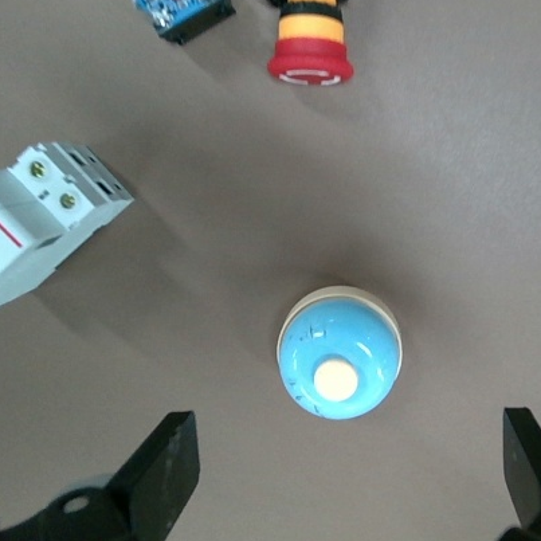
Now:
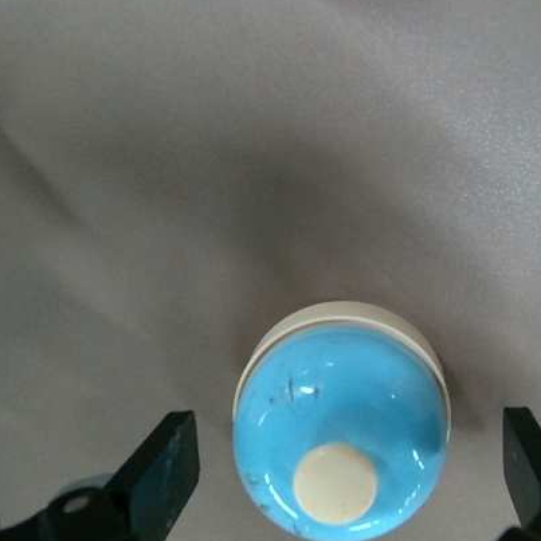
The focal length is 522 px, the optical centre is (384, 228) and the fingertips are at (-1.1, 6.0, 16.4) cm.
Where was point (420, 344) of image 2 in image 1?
[383, 308]
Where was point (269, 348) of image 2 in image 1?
[297, 313]
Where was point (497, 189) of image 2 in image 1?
[425, 219]
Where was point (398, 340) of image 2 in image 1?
[370, 307]
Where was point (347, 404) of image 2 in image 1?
[342, 340]
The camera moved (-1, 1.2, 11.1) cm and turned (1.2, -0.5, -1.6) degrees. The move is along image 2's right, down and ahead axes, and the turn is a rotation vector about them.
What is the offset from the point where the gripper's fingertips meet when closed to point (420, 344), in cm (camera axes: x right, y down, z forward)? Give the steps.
Same point in image 1: (383, 308)
Lens distortion: small
Corrected for the turn = (383, 308) rotated by (-1.2, 0.5, 1.6) degrees = (385, 319)
Parallax in x = 385 - 420 = -35 px
Pixels from centre = 385 - 384 = 1 px
Depth = (focal length · move right - pixels from centre · move ahead) / parallax = (522 · (-1) - 1 · 11.1) / (-35) = (-522 - 11.1) / (-35) = -533.1 / (-35) = 15.2 cm
Right of the camera = (x - centre x) · depth / focal length = (420 - 384) · 15.2 / 522 = 1.0 cm
Down from the camera = (y - centre y) · depth / focal length = (344 - 228) · 15.2 / 522 = 3.4 cm
Offset = (right, down, depth) - fingertips = (1.0, 3.4, 15.2) - (-1.1, 6.0, 16.4) = (2.1, -2.6, -1.2) cm
Would closing now pinch that exact spot? no
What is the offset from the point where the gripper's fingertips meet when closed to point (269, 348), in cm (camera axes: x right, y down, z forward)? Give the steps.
Same point in image 1: (297, 313)
Lens distortion: small
Corrected for the turn = (297, 313) rotated by (-1.2, 0.5, 1.6) degrees = (299, 322)
Parallax in x = 299 - 269 = 30 px
Pixels from centre = 299 - 384 = -85 px
Depth = (focal length · move right - pixels from centre · move ahead) / parallax = (522 · (-1) - (-85) · 11.1) / 30 = (-522 - (-943.5)) / 30 = 421.5 / 30 = 14.1 cm
Right of the camera = (x - centre x) · depth / focal length = (269 - 384) · 14.1 / 522 = -3.1 cm
Down from the camera = (y - centre y) · depth / focal length = (348 - 228) · 14.1 / 522 = 3.2 cm
Offset = (right, down, depth) - fingertips = (-3.1, 3.2, 14.1) - (-1.1, 6.0, 16.4) = (-2.0, -2.8, -2.3) cm
Would closing now pinch that exact spot? no
